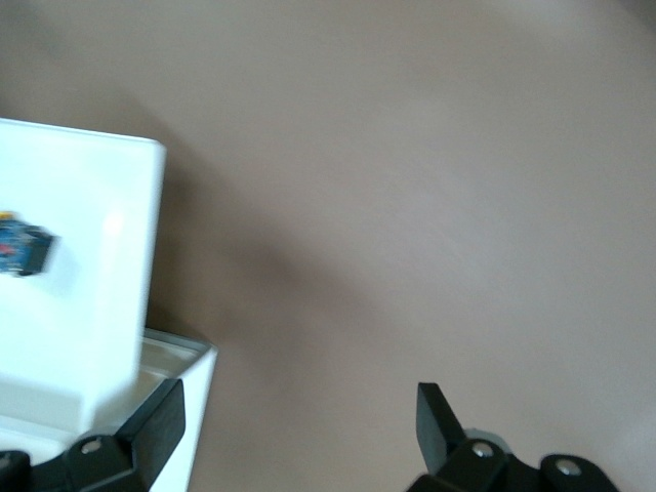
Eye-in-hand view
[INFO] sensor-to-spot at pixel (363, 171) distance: 43.2cm
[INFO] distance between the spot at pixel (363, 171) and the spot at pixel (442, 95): 11.4cm
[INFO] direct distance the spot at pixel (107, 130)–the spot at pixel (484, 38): 42.9cm
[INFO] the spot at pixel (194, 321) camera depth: 46.4cm
